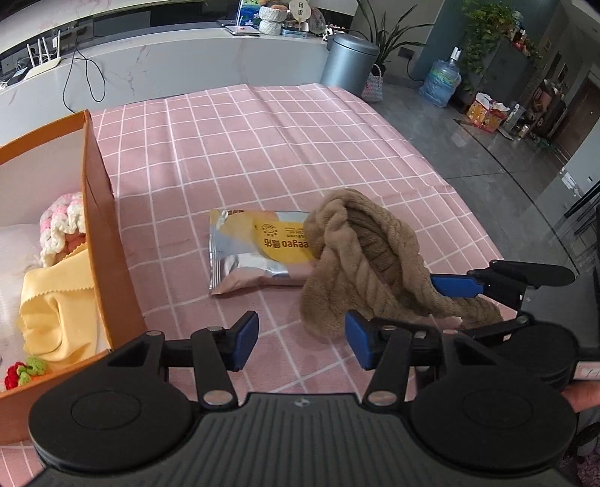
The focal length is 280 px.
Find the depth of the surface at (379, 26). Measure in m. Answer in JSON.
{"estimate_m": 1.422}
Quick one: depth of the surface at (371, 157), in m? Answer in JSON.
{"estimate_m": 0.409}
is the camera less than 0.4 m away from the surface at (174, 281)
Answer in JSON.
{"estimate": true}
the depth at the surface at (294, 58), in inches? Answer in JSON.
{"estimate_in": 49.1}
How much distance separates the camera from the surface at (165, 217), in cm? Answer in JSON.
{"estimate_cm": 26.1}
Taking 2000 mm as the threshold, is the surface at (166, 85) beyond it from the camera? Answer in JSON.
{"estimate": false}
